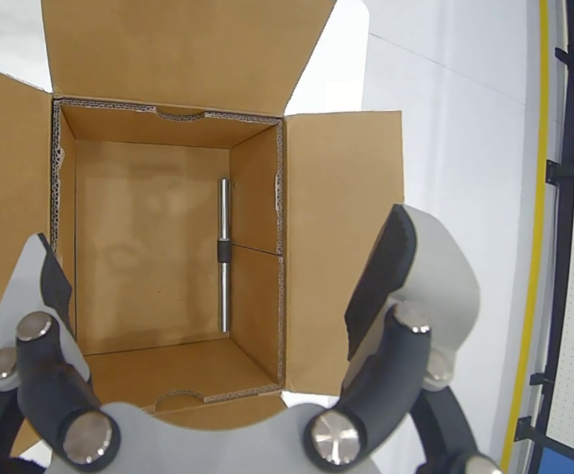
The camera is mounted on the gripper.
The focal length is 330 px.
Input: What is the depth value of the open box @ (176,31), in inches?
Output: 9.3 inches.
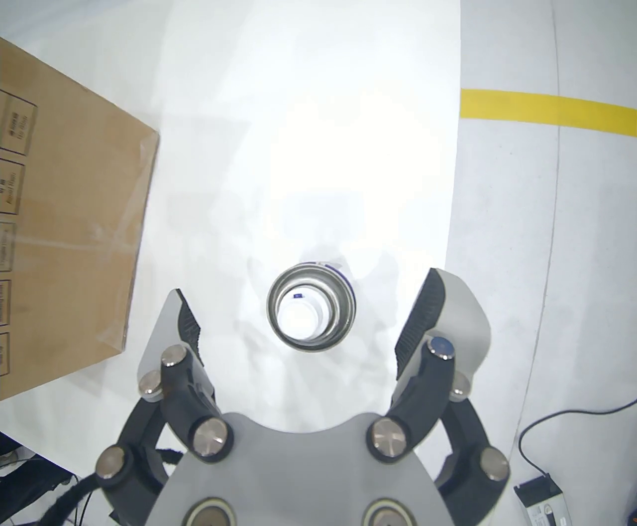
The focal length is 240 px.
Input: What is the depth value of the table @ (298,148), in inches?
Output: 8.0 inches.
